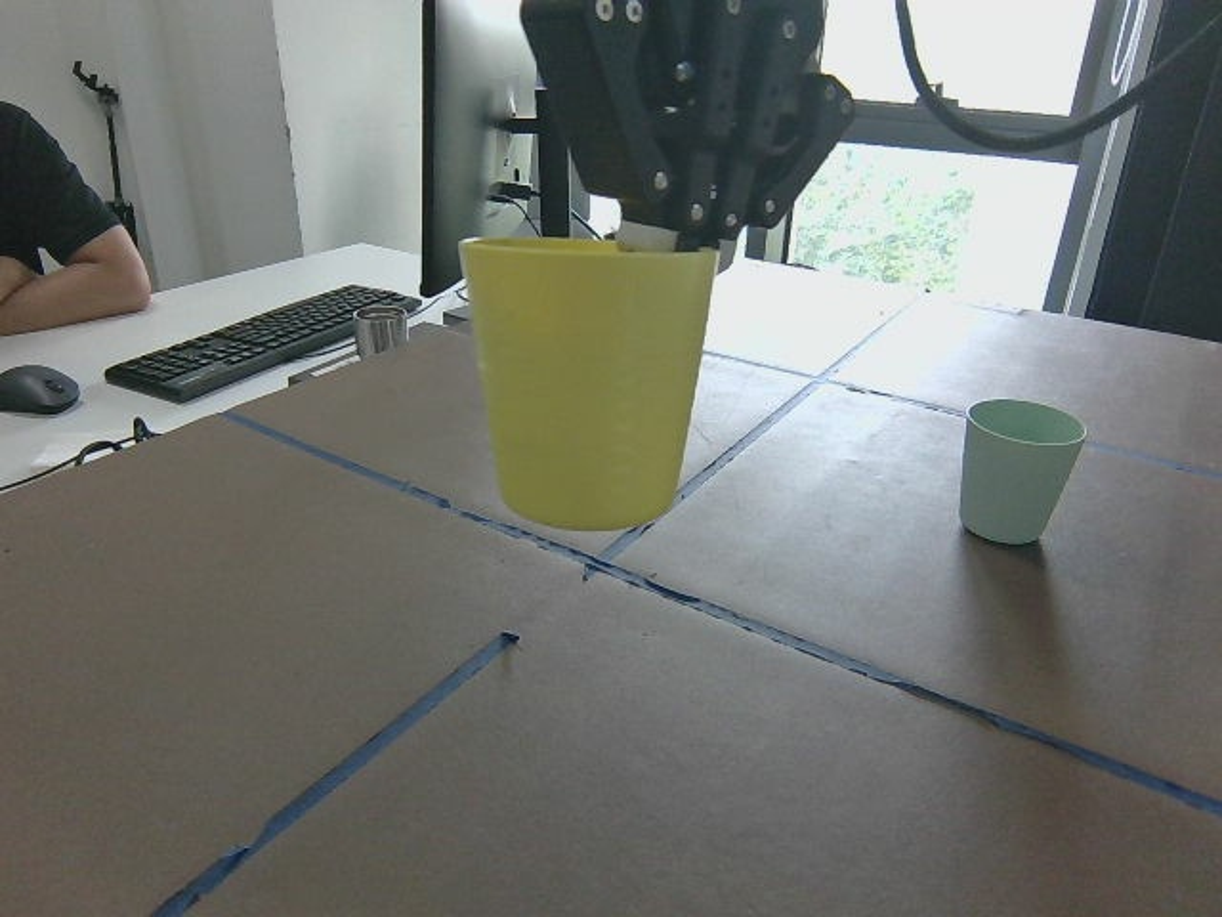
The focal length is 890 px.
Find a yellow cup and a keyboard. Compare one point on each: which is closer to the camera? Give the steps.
Yellow cup: pixel (587, 325), depth ≈ 29.0 cm
Keyboard: pixel (214, 362), depth ≈ 108.0 cm
Comparison: 29.0 < 108.0
Closer to the camera: yellow cup
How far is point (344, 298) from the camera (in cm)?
132.3
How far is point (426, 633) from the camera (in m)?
0.514
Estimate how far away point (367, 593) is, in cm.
54.7
